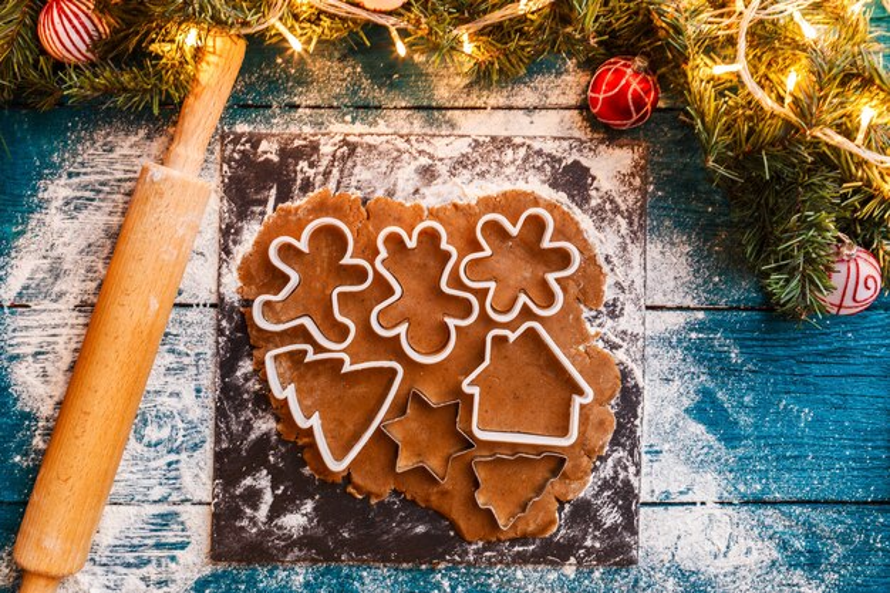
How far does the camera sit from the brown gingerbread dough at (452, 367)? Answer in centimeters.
73.7 centimeters
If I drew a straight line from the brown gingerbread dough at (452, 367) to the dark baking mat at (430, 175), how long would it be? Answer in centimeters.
13.9 centimeters
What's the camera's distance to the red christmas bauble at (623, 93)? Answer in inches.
27.6 inches
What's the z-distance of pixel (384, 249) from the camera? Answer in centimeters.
72.7 centimeters
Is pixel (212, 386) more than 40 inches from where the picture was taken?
no
